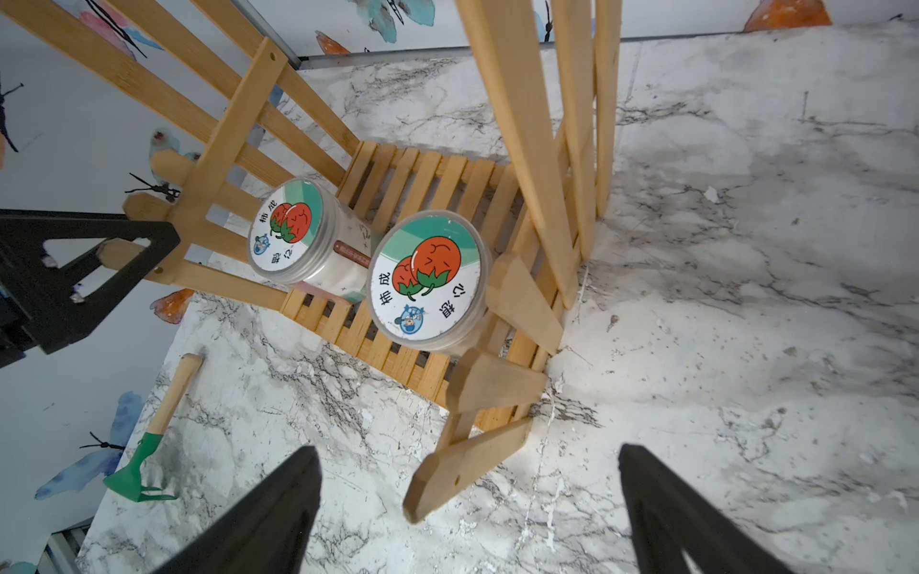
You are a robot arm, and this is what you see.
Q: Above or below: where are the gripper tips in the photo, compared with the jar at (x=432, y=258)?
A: below
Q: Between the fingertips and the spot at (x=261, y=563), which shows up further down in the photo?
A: the spot at (x=261, y=563)
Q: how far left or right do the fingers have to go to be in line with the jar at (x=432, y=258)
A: left 2.0 centimeters
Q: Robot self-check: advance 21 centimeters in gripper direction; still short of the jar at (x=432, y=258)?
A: no
